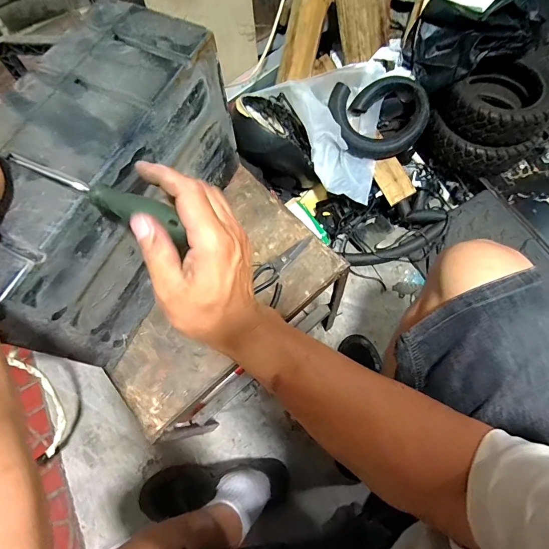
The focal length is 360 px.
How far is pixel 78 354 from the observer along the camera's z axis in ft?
1.29

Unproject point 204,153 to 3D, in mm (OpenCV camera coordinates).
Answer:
(-91, -157, 466)

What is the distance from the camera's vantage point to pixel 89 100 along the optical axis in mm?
344

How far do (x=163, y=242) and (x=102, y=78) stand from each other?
205mm

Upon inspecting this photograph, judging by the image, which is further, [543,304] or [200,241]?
[543,304]

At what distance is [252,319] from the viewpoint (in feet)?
0.97

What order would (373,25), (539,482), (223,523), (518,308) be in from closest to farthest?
(539,482) < (518,308) < (223,523) < (373,25)

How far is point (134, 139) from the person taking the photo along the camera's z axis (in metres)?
0.34

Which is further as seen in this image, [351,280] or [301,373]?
[351,280]

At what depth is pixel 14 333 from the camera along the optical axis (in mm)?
299

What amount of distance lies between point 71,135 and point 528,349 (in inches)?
19.92

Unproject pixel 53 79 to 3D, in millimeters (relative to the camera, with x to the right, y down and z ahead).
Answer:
(-221, -195, 358)

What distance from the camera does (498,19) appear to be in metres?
0.77

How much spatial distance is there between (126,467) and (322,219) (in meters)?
0.73

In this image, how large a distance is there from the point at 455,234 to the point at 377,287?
0.820ft

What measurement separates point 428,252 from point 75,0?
132.6cm

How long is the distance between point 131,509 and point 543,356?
0.78 metres

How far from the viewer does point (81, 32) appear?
386 millimetres

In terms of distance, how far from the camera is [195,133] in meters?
0.43

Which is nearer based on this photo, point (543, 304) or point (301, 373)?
point (301, 373)

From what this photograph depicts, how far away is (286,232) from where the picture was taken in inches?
21.23

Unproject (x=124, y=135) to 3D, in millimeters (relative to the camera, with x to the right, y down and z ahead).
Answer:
(-138, -128, 331)

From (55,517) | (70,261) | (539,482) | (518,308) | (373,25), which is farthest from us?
(373,25)
